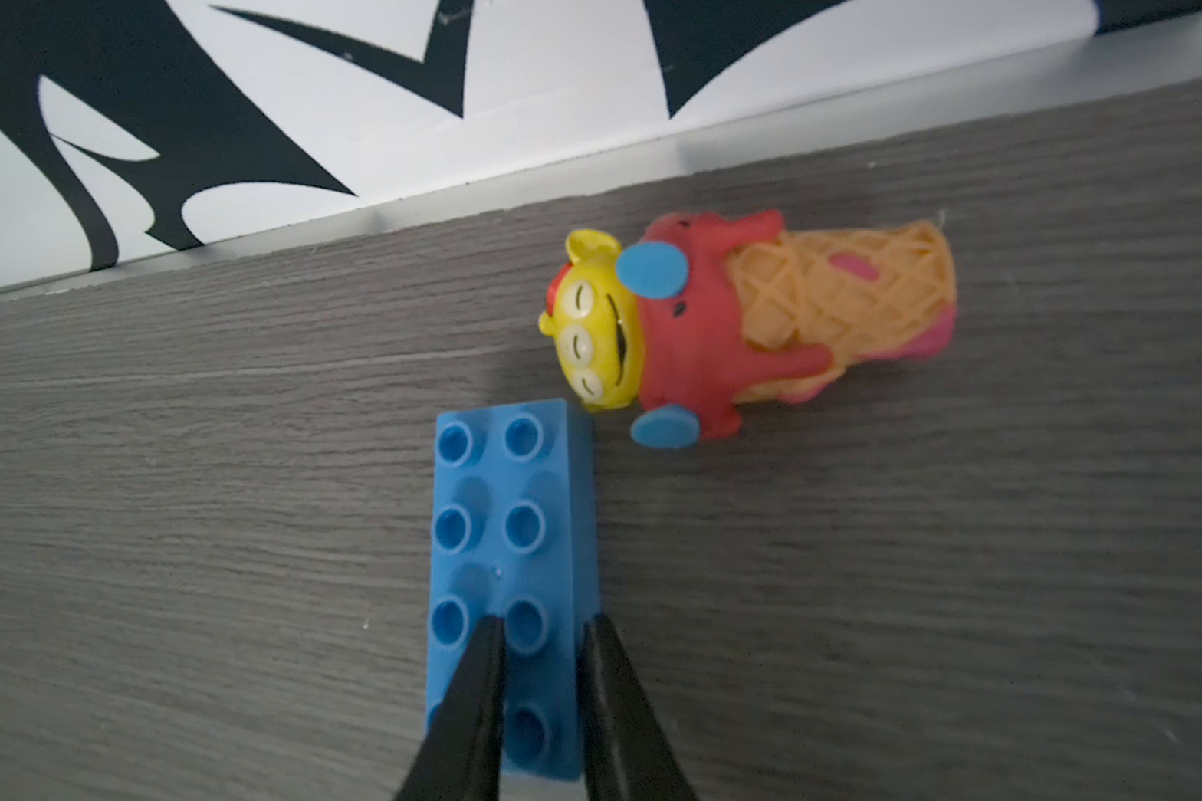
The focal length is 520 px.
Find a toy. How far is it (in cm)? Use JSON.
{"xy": [704, 320], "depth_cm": 8.7}
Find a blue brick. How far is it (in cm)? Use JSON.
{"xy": [515, 562], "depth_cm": 9.4}
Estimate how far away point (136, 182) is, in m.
0.214
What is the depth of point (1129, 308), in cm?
9.5
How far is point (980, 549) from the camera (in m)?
0.093
